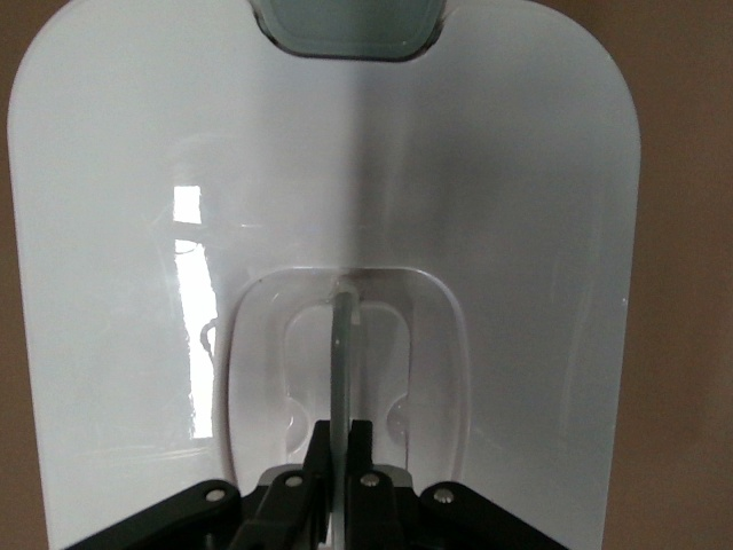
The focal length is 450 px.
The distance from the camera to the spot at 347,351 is 16.1 cm.
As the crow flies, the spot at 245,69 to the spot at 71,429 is 15.1 cm.
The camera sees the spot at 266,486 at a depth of 12.2 cm.
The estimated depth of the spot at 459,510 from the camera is 10.4 cm.
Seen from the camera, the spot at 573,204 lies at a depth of 18.1 cm.
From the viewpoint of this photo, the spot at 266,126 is 16.3 cm away.
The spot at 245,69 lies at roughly 15.8 cm from the camera.
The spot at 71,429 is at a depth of 16.9 cm.
